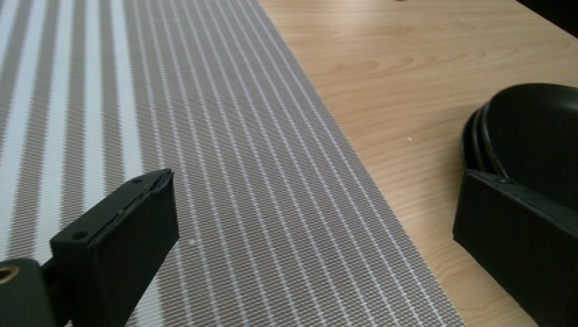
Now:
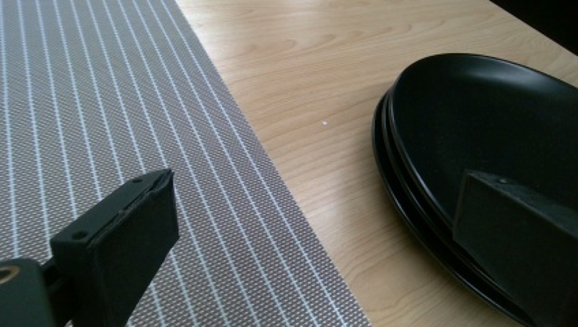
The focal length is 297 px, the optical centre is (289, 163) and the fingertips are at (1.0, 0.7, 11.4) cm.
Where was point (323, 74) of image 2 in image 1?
[405, 94]
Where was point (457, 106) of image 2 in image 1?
[541, 133]
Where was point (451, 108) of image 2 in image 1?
[536, 134]
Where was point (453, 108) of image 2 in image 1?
[537, 134]
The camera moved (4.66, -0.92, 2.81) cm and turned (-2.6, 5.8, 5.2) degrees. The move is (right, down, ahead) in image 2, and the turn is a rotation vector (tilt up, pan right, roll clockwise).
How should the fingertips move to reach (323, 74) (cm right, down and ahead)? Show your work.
Match in image 1: (405, 94)
Lens distortion: small
Corrected for the turn = (405, 94) rotated by (2.6, -5.8, -5.2) degrees = (366, 73)
Shift in x = 366 - 323 = 43 px
Pixels from centre = 366 - 289 = 77 px
Depth = (focal length * move right - pixels from centre * move ahead) / shift = (297 * 4.66 - 77 * 2.81) / 43 = (1384.02 - 216.37) / 43 = 1167.65 / 43 = 27.2 cm
Right of the camera ≈ 3.2 cm
Down from the camera ≈ -8.3 cm
From the fingertips = (right, down, depth) - fingertips = (3.2, -8.3, 27.2) - (1.0, 0.7, 11.4) = (2.2, -9.0, 15.8) cm
Would the fingertips close on that exact spot? no
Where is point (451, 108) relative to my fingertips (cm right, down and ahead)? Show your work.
Match in image 1: (536, 134)
Lens distortion: small
Corrected for the turn = (536, 134) rotated by (2.6, -5.8, -5.2) degrees = (487, 103)
Shift in x = 487 - 451 = 36 px
Pixels from centre = 487 - 289 = 198 px
Depth = (focal length * move right - pixels from centre * move ahead) / shift = (297 * 4.66 - 198 * 2.81) / 36 = (1384.02 - 556.38) / 36 = 827.64 / 36 = 23.0 cm
Right of the camera ≈ 12.8 cm
Down from the camera ≈ -4.3 cm
From the fingertips = (right, down, depth) - fingertips = (12.8, -4.3, 23.0) - (1.0, 0.7, 11.4) = (11.8, -5.0, 11.6) cm
Would the fingertips close on that exact spot? no
